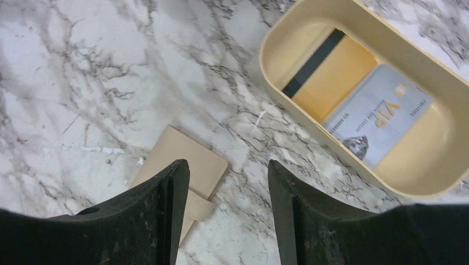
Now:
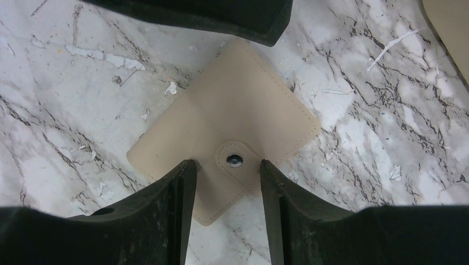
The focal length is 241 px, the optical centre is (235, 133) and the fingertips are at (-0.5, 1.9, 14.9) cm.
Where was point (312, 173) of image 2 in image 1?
[235, 203]
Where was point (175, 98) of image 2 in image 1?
[141, 166]
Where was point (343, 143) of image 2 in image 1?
[250, 178]
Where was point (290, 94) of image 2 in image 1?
[209, 153]
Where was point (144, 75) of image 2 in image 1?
[124, 156]
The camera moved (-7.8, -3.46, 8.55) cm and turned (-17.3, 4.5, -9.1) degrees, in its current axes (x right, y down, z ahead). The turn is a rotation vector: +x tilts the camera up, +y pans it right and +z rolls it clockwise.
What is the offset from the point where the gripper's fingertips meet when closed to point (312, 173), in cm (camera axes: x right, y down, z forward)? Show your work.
Same point in image 1: (235, 203)
Lens distortion: small
With the camera's turn undone = (235, 203) rotated by (17.3, -4.5, 9.1) degrees = (211, 126)
Shift in x = 211 - 312 = -101 px
Pixels from centre = 211 - 235 = -24 px
Depth = (focal length * move right - pixels from centre * move ahead) / shift = (241 * (-7.8) - (-24) * 8.55) / (-101) = (-1879.8 - (-205.2)) / (-101) = -1674.6 / (-101) = 16.6 cm
Right of the camera = (x - centre x) * depth / focal length = (312 - 235) * 16.6 / 241 = 5.3 cm
Down from the camera = (y - centre y) * depth / focal length = (173 - 133) * 16.6 / 241 = 2.8 cm
Offset = (right, down, depth) - fingertips = (5.3, 2.8, 16.6) - (-0.5, 1.9, 14.9) = (5.8, 0.9, 1.7) cm
Would the fingertips close on that exact spot? no
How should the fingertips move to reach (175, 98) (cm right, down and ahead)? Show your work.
Same point in image 1: (141, 166)
Lens distortion: small
With the camera's turn undone = (141, 166) rotated by (17.3, -4.5, 9.1) degrees = (119, 75)
Shift in x = 119 - 175 = -56 px
Pixels from centre = 119 - 235 = -116 px
Depth = (focal length * move right - pixels from centre * move ahead) / shift = (241 * (-7.8) - (-116) * 8.55) / (-56) = (-1879.8 - (-991.8)) / (-56) = -888 / (-56) = 15.9 cm
Right of the camera = (x - centre x) * depth / focal length = (175 - 235) * 15.9 / 241 = -4.0 cm
Down from the camera = (y - centre y) * depth / focal length = (98 - 133) * 15.9 / 241 = -2.3 cm
Offset = (right, down, depth) - fingertips = (-4.0, -2.3, 15.9) - (-0.5, 1.9, 14.9) = (-3.5, -4.2, 1.0) cm
Would the fingertips close on that exact spot? no
